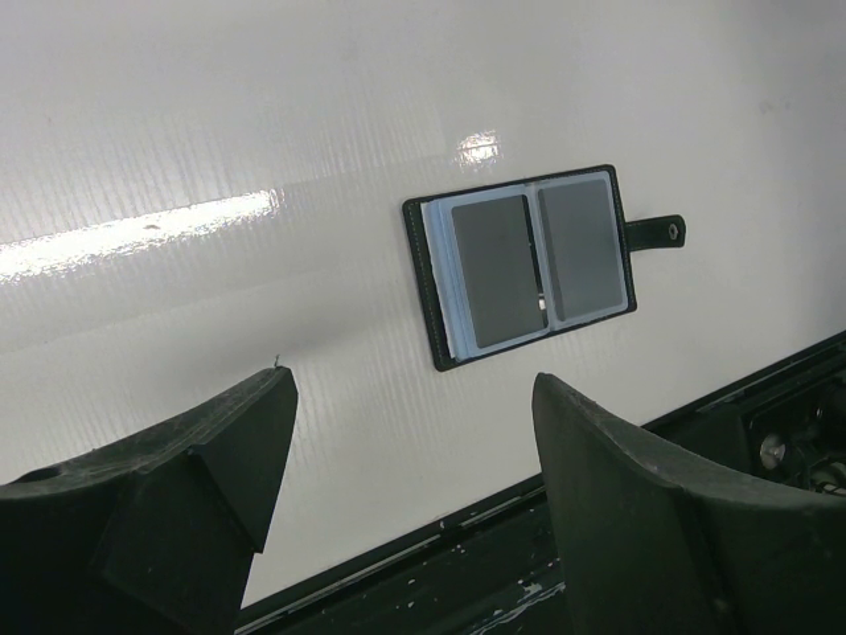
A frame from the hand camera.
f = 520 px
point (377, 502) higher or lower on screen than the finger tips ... lower
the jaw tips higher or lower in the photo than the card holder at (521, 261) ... lower
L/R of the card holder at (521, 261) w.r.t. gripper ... right
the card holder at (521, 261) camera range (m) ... 0.317
